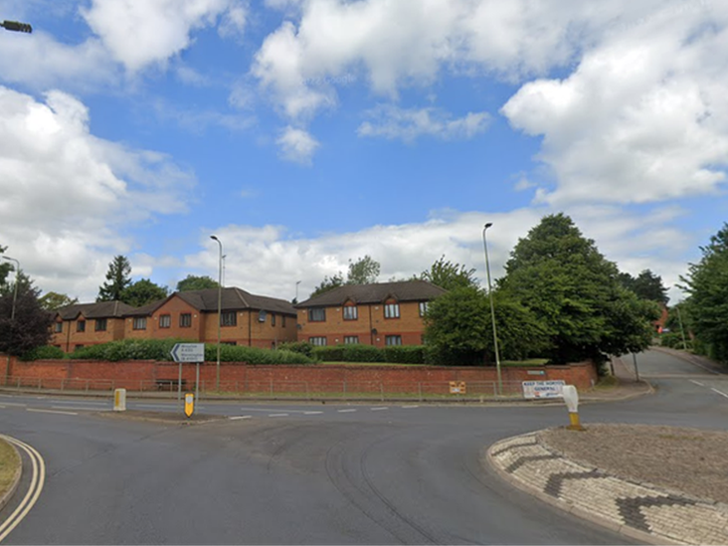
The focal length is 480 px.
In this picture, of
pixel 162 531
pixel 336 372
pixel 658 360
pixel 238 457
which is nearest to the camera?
pixel 162 531

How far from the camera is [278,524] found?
722 cm

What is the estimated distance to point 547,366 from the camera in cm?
3144

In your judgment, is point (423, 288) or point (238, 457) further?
point (423, 288)

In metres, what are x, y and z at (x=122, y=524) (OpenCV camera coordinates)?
(-3.58, 3.76, 7.42)

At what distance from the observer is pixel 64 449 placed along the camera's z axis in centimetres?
1394

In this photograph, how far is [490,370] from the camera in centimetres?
3162

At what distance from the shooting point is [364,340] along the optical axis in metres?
48.9

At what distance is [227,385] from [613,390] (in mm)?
26993

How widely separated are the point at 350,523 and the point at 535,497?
11.8ft

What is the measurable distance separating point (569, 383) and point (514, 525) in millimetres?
26405

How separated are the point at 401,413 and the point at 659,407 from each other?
13.2 metres

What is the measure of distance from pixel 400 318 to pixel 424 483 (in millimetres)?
38729

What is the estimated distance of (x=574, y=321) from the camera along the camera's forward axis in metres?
35.0

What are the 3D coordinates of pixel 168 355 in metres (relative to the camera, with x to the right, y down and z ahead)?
(-14.61, 6.23, 37.18)

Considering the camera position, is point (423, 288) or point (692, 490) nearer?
point (692, 490)

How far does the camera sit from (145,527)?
7.23m

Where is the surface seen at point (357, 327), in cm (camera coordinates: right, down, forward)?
(-56, 564, 4961)

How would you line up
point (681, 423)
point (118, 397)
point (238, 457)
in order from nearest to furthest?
1. point (238, 457)
2. point (681, 423)
3. point (118, 397)

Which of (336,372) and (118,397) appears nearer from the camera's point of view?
(118,397)

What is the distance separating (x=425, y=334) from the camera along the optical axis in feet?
114

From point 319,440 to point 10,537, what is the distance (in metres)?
8.63

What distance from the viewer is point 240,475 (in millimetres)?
10328
